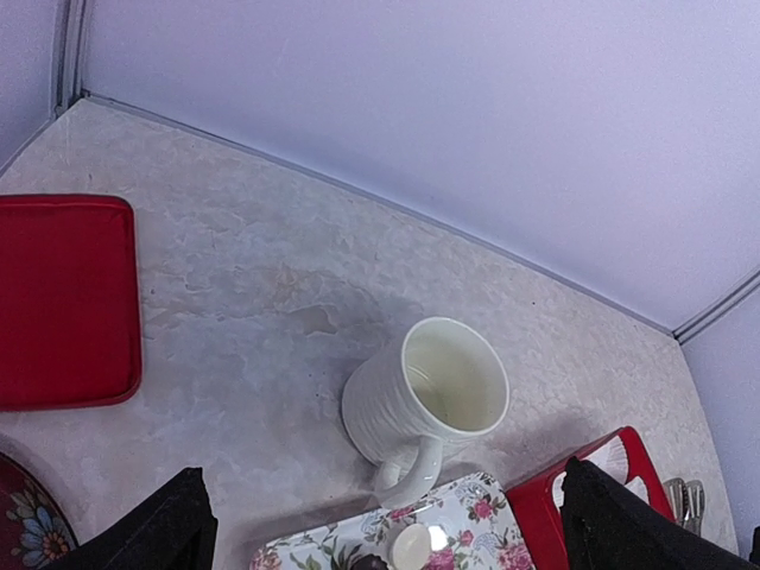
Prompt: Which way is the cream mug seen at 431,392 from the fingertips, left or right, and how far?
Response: right by 4.1 centimetres

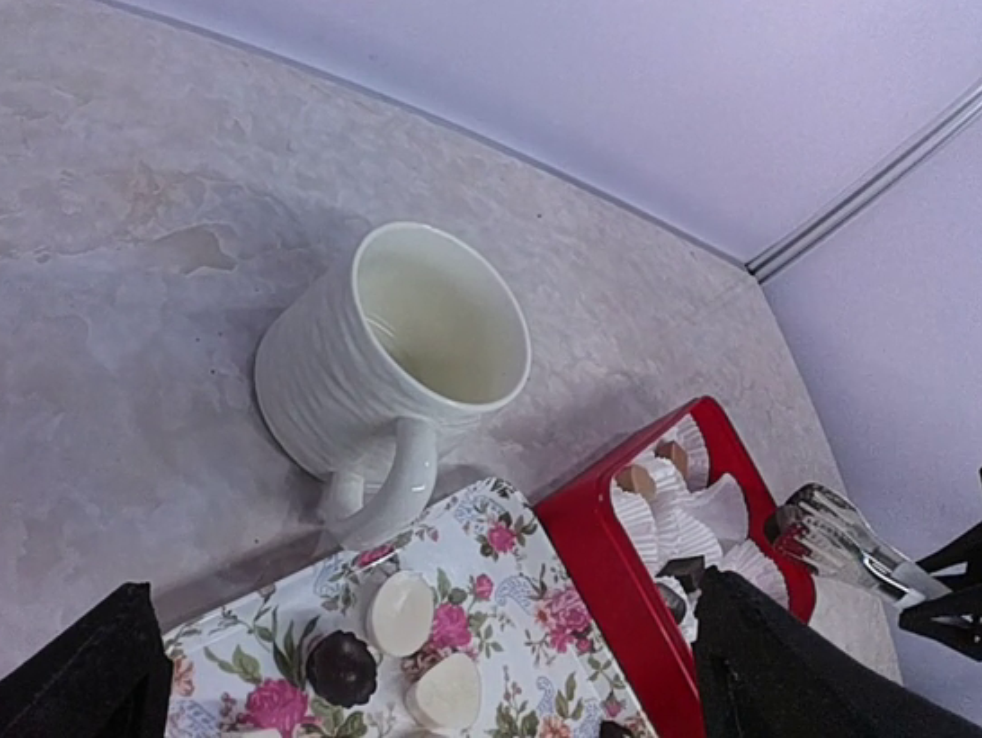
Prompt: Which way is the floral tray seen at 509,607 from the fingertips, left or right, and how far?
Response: right by 4.4 centimetres

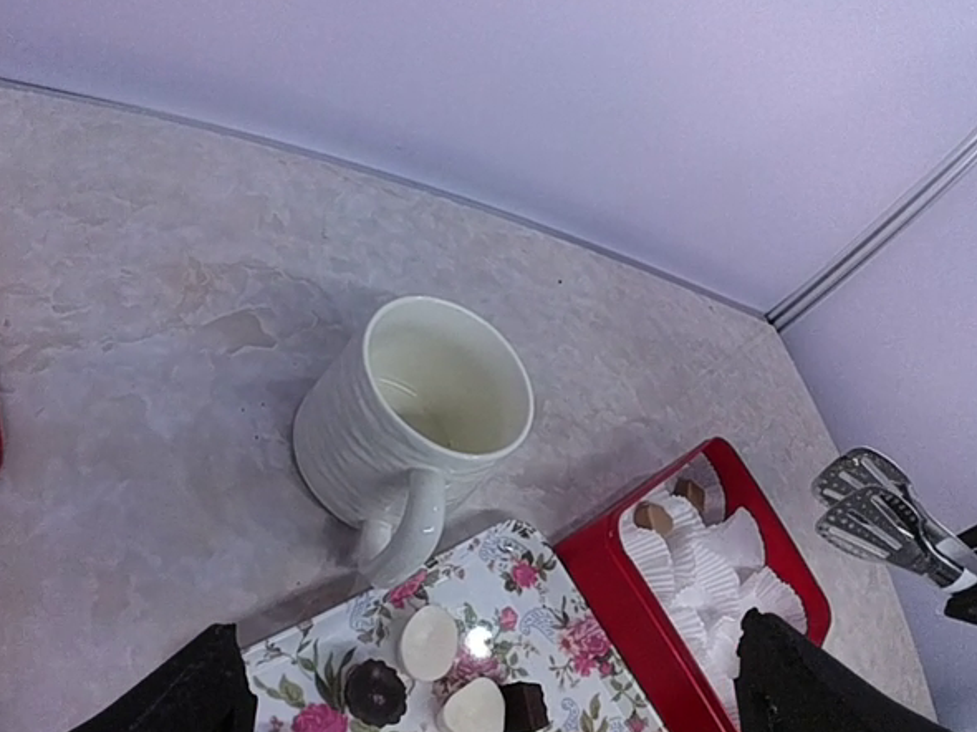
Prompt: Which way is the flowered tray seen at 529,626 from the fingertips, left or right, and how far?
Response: right by 2.4 centimetres

